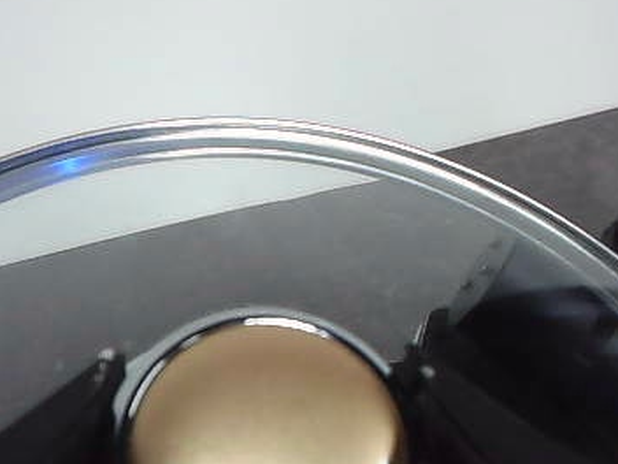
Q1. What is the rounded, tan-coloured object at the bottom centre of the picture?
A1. It appears to be a knob or cap with a shiny, silver-coloured edge.

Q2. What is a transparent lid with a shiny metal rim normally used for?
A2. It is normally used to cover a pot or pan during cooking.

Q3. Determine whether the lid located at (213, 152) is positioned farther from the camera than point (413, 29). (yes/no)
A3. No.

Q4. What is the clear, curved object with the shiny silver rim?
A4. A glass lid.

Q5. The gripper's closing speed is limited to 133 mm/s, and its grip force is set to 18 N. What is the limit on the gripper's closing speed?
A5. 133 mm/s.

